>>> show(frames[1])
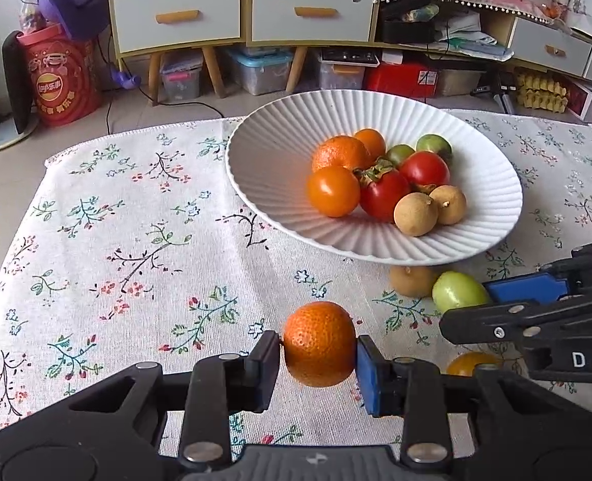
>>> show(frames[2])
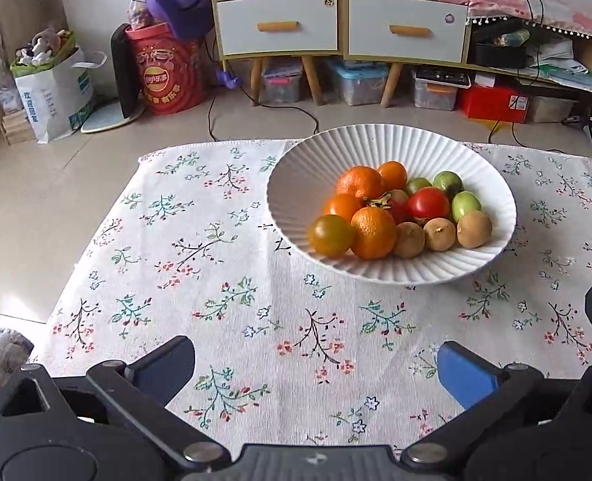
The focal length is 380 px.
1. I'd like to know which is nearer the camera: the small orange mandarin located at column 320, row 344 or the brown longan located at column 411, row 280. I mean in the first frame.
the small orange mandarin
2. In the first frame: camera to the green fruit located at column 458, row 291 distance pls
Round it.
about 18cm
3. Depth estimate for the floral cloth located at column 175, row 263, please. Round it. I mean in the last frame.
about 31cm
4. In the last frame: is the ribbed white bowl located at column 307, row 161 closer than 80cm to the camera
yes
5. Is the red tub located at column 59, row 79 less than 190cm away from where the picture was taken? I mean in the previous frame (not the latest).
yes
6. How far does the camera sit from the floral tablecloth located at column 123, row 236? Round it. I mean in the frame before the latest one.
about 25cm
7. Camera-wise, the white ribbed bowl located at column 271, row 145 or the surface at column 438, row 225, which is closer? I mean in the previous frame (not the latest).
the surface at column 438, row 225
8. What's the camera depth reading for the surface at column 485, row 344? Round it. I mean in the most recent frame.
about 23cm
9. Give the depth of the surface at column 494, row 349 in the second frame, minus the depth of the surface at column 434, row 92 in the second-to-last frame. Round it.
-95cm
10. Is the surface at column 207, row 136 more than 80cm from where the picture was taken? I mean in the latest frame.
yes
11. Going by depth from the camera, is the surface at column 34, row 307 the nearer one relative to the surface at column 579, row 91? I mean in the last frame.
yes
